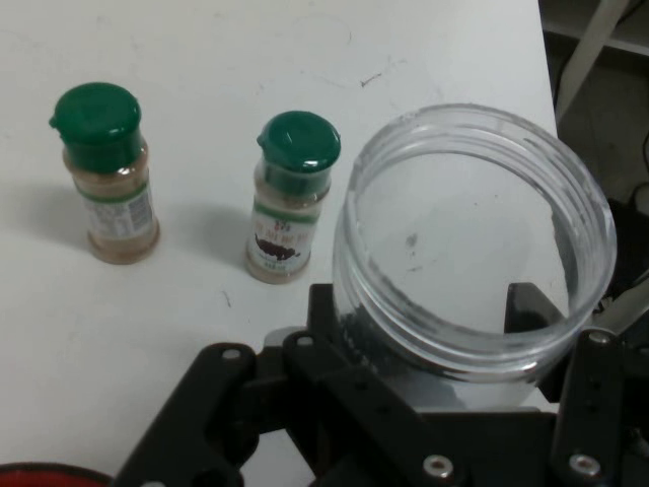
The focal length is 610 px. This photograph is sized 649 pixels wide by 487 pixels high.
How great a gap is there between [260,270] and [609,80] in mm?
1313

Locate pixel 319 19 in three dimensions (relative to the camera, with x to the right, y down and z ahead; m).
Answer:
(-0.004, -0.179, 0.494)

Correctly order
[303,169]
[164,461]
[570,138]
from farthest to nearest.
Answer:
[570,138] > [303,169] > [164,461]

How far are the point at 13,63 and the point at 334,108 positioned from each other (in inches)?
8.63

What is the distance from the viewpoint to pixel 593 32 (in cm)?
105.1

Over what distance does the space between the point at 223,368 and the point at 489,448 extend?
57 mm

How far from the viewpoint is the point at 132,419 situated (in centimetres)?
29.9

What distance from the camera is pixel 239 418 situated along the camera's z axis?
0.135 m

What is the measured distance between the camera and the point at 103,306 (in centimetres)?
32.9

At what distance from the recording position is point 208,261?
35.4cm

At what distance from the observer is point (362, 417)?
0.347 feet

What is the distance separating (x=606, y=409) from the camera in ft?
0.372

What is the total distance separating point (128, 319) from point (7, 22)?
25.7 cm

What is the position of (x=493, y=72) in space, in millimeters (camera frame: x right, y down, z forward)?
(133, -135, 488)

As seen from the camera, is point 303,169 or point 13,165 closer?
point 303,169

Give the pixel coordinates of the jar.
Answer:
(478, 238)

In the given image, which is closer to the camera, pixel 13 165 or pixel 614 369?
pixel 614 369

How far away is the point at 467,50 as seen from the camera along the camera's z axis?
0.500 m
